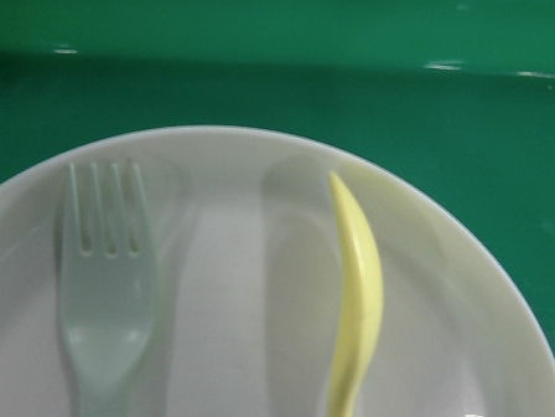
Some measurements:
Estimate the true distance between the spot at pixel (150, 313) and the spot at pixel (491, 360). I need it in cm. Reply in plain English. Going straight from the spot at pixel (150, 313) to the spot at pixel (491, 360) covers 9.5 cm.
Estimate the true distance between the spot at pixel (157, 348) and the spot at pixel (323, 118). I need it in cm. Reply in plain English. Going straight from the spot at pixel (157, 348) to the spot at pixel (323, 118) covers 8.0 cm.
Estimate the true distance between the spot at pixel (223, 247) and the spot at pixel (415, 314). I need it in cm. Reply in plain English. Going straight from the spot at pixel (223, 247) to the spot at pixel (415, 314) covers 5.7 cm.
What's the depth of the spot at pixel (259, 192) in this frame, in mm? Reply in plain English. The camera is separated from the spot at pixel (259, 192) by 160 mm.
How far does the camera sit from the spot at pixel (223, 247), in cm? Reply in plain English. The estimated depth of the spot at pixel (223, 247) from the camera is 16.2 cm.
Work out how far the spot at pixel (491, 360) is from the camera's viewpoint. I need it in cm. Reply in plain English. The distance from the camera to the spot at pixel (491, 360) is 15.7 cm.
